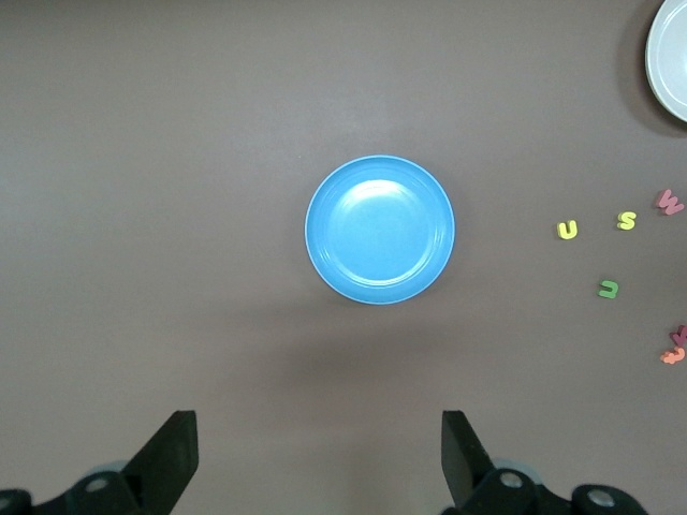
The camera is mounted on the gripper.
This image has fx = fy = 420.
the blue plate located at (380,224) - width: 19.7 cm
